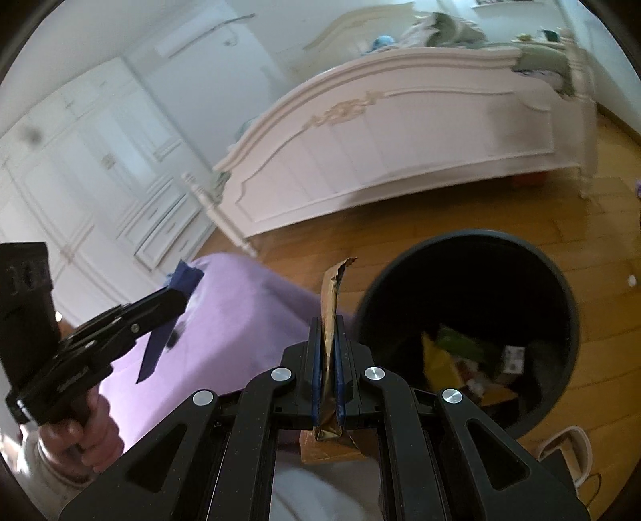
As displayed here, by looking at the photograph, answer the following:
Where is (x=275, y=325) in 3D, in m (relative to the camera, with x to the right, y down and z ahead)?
(-0.046, 0.056, 0.232)

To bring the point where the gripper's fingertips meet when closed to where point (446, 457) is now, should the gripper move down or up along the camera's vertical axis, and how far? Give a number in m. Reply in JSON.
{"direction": "down", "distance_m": 0.019}

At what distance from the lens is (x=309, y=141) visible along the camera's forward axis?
2.847ft

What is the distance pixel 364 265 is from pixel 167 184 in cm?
218.8

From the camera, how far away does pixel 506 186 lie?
0.834 metres

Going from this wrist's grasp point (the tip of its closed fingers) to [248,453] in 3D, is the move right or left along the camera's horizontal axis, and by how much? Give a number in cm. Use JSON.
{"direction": "left", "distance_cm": 2.0}

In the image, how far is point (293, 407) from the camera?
68 millimetres

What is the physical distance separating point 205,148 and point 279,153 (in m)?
2.044

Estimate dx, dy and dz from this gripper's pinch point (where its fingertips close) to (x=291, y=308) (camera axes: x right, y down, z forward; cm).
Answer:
(-3.8, 1.4, 16.8)

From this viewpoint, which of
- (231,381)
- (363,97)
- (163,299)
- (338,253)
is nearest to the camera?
(163,299)

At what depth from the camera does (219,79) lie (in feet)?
6.645

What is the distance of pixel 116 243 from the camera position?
5.242 feet

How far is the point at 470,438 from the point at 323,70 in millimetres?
3047

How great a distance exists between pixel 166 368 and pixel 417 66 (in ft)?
3.038

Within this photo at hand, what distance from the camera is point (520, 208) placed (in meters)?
0.737

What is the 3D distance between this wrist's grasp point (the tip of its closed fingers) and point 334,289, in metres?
0.029

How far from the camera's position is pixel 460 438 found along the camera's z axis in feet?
0.155

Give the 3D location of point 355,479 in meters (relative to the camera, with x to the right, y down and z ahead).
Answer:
(0.056, 0.362, 0.304)

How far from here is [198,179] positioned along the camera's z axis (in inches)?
93.07

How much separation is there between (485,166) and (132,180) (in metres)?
2.628

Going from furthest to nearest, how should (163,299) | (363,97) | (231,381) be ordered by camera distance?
1. (363,97)
2. (231,381)
3. (163,299)

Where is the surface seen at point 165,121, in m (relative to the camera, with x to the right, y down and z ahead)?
(-1.716, -1.595, 1.955)

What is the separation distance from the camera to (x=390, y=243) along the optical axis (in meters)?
1.009

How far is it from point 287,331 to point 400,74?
0.785 m

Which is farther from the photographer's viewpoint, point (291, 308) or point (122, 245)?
point (122, 245)

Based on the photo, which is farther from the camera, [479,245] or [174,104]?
[174,104]
